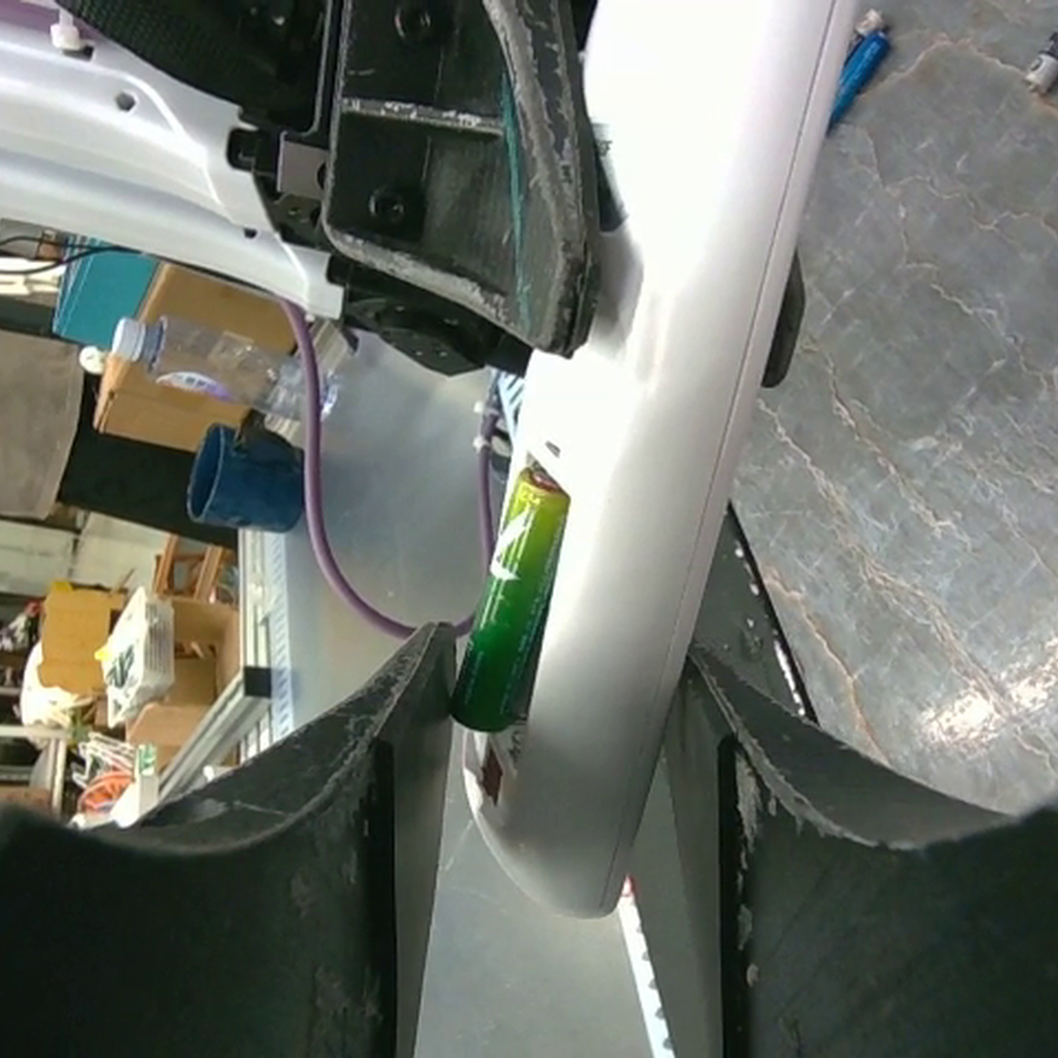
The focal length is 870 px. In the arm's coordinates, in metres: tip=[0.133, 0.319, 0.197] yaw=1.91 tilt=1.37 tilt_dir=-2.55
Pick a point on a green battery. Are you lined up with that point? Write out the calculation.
Green battery: at (505, 644)
Where the gripper would land, going straight down: (1033, 724)
Gap right in the picture ≈ 0.009 m (measured parallel to the ground, though from here the point appears left of the landing spot)
Gap up in the picture ≈ -0.006 m (measured parallel to the ground, though from here the point appears above the landing spot)
Picture right, in the arm's axes = (cos(yaw), sin(yaw)) = (cos(1.91), sin(1.91)) = (-0.333, 0.943)
Picture up, in the arm's axes = (-sin(yaw), cos(yaw)) = (-0.943, -0.333)
Move = gap right · picture right + gap up · picture up = 0.009 · (-0.333, 0.943) + (-0.006) · (-0.943, -0.333) = (0.003, 0.010) m
Target = tip + move = (0.133, 0.319) + (0.003, 0.010) = (0.136, 0.329) m
Length of the move = √(0.003² + 0.010²) = 0.010 m
Lined up (within 0.02 m)? 0.010 < 0.02, so yes
